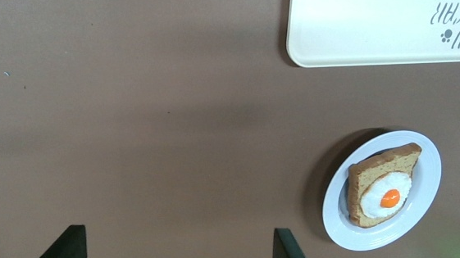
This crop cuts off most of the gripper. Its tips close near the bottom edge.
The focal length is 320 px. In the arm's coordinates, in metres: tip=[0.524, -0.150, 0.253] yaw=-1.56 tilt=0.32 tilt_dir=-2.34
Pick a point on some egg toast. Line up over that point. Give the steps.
Egg toast: pixel (379, 171)
Going straight down, the gripper lands at: (144, 114)
Gap right in the picture: about 0.336 m
Gap up in the picture: about -0.108 m
Picture right, in the arm's axes = (cos(yaw), sin(yaw)) = (cos(-1.56), sin(-1.56)) = (0.011, -1.000)
Picture up, in the arm's axes = (-sin(yaw), cos(yaw)) = (1.000, 0.011)
Move = gap right * picture right + gap up * picture up = 0.336 * (0.011, -1.000) + (-0.108) * (1.000, 0.011) = (-0.104, -0.337) m
Goal = tip + move = (0.524, -0.150) + (-0.104, -0.337) = (0.420, -0.487) m
Length of the move = sqrt((-0.104)^2 + (-0.337)^2) = 0.353 m
Lined up already (within 0.02 m)? 0.353 >= 0.02, so no
